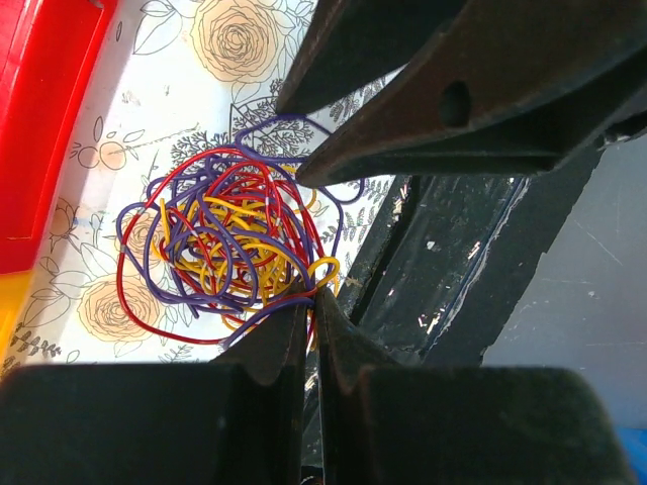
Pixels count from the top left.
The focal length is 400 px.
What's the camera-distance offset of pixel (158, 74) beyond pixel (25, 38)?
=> 52 mm
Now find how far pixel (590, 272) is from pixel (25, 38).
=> 372 mm
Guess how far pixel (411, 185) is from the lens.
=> 248 mm
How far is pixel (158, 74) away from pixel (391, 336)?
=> 211 mm
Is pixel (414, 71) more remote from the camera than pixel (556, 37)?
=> yes
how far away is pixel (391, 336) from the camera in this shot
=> 275 mm
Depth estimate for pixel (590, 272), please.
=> 311 mm
